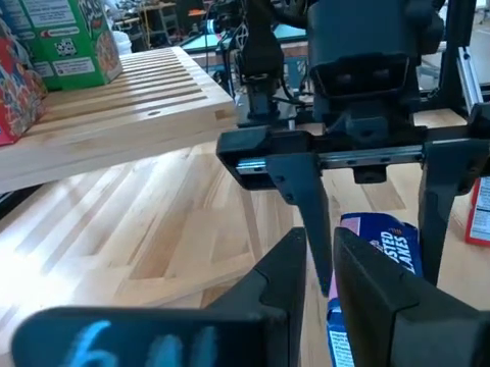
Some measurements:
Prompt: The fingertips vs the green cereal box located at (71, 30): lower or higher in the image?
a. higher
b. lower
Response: b

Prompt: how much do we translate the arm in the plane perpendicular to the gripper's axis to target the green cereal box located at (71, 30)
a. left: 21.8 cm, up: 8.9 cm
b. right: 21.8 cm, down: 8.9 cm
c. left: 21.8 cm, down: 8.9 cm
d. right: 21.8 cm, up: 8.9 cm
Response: a

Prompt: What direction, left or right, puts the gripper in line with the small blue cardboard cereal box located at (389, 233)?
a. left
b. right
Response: b

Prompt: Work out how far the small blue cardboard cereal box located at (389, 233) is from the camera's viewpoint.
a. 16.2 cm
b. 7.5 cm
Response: a

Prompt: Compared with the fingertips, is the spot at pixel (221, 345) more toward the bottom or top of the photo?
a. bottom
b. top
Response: a

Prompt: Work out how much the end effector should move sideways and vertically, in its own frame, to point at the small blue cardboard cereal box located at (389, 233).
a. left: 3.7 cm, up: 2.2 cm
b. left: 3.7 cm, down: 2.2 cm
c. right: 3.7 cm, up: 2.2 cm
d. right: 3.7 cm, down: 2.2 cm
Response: d

